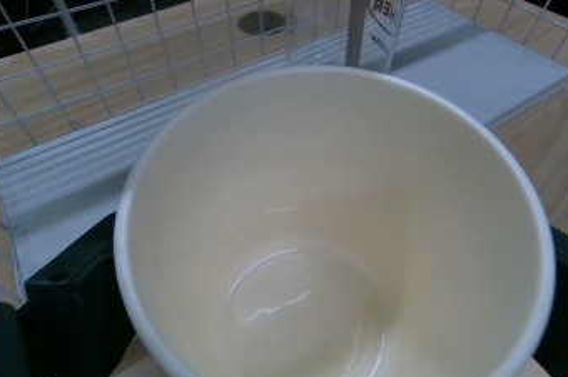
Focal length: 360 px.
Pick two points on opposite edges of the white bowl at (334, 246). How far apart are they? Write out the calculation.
Physical span ≈ 8.1 cm
Edge pixels: (116, 233), (548, 233)
Apparent span = 548 - 116 = 432 px
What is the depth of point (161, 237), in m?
0.082
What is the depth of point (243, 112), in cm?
9.3
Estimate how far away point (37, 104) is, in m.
0.288
